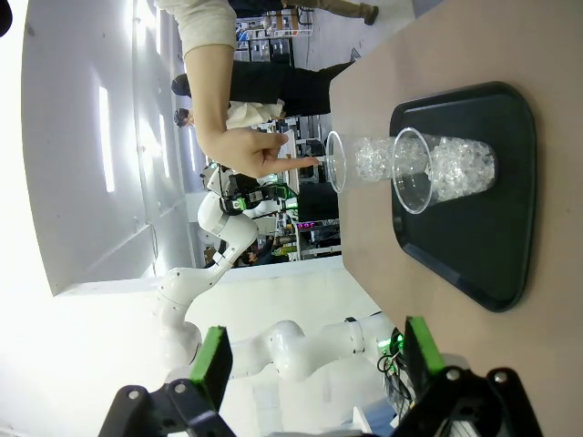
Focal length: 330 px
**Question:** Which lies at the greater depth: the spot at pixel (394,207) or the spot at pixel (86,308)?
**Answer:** The spot at pixel (86,308) is further away.

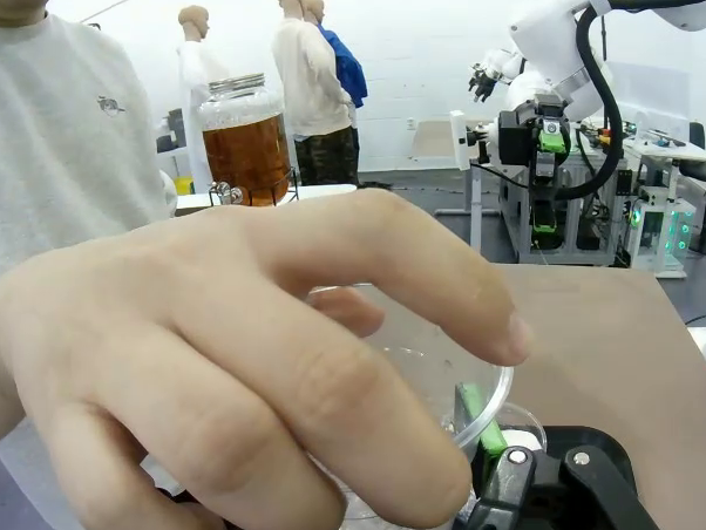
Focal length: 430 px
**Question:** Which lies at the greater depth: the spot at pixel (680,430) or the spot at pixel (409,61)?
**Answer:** The spot at pixel (409,61) is further away.

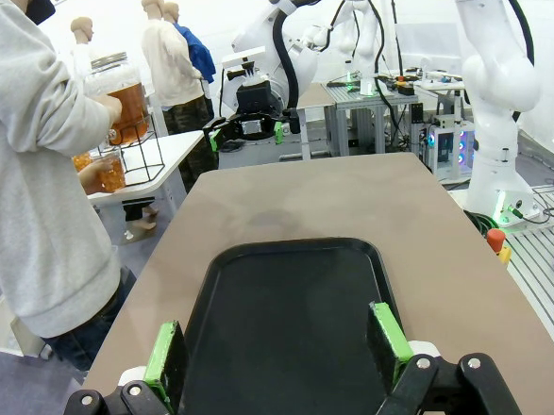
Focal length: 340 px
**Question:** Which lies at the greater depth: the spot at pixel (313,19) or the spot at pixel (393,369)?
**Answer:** The spot at pixel (313,19) is further away.

